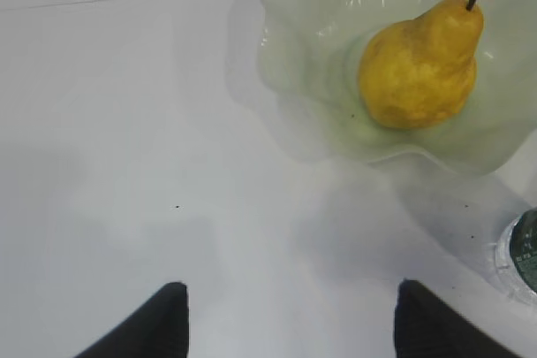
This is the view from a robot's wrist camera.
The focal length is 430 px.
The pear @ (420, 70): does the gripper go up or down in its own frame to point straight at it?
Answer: Move the gripper up.
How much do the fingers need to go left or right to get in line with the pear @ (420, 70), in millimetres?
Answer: 79 mm to the right, more or less.
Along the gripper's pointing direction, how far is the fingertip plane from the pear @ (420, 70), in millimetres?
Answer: The pear @ (420, 70): 171 mm.
